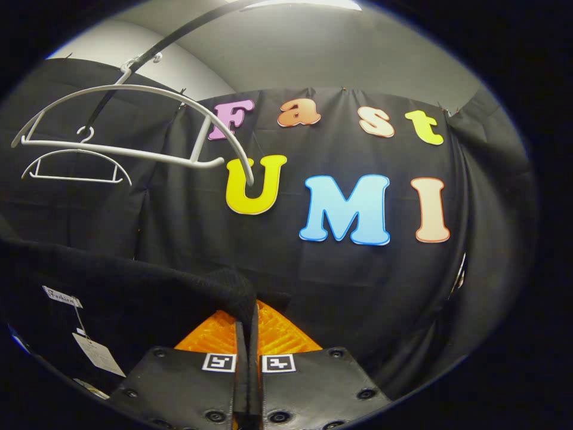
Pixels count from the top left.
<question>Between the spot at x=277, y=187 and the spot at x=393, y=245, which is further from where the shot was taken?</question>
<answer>the spot at x=277, y=187</answer>
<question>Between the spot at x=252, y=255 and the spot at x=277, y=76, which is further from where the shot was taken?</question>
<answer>the spot at x=277, y=76</answer>
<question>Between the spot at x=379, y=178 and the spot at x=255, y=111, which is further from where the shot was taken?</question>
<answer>the spot at x=255, y=111</answer>
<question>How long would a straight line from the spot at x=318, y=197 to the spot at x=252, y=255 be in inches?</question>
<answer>15.0 inches</answer>
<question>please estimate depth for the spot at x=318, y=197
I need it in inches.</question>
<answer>29.6 inches</answer>
